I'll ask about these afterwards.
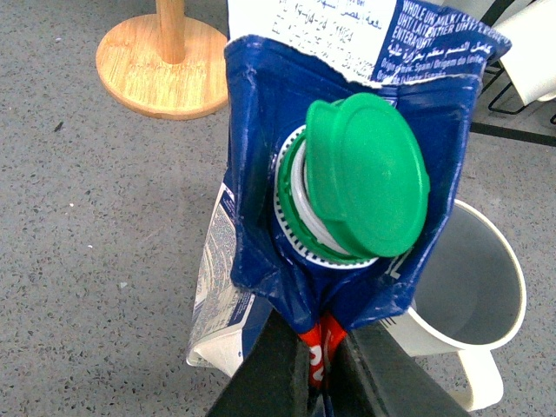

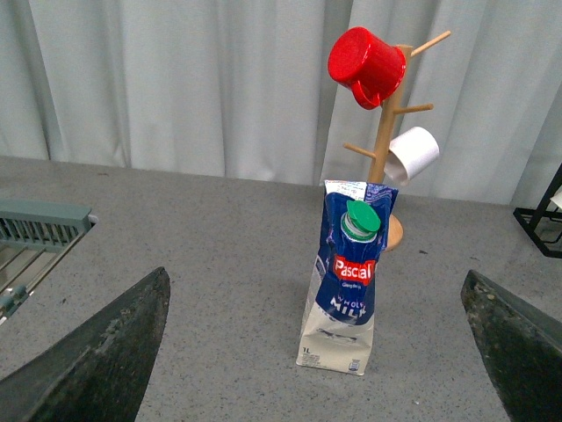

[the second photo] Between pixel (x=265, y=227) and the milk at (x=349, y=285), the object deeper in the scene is pixel (x=265, y=227).
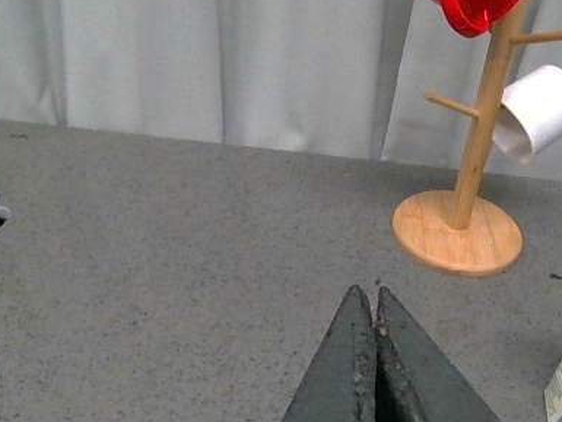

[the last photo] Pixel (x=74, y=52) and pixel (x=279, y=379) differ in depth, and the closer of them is pixel (x=279, y=379).
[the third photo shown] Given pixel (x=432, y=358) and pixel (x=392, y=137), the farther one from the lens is pixel (x=392, y=137).
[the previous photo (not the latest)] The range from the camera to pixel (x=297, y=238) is 22.6 inches.
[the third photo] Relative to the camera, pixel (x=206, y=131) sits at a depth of 28.7 inches.
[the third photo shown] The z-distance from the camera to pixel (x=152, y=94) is 28.0 inches.
